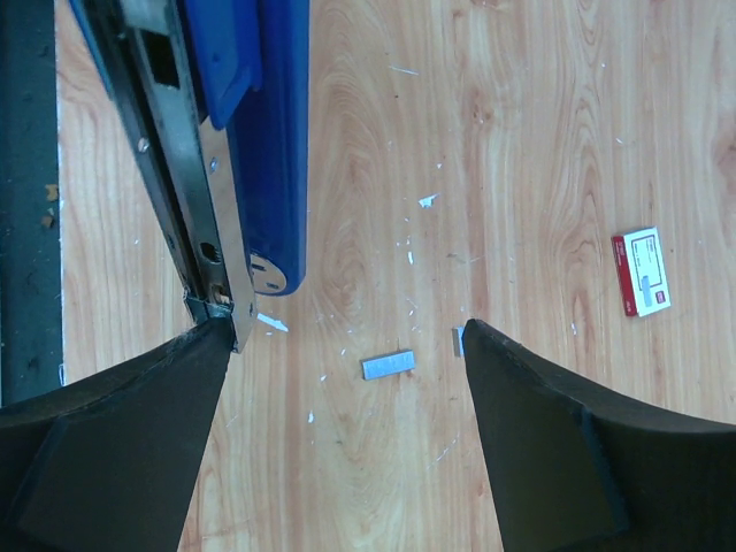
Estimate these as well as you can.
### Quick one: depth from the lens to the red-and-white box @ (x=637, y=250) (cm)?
about 36.4 centimeters

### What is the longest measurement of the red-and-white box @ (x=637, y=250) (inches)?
about 2.7 inches

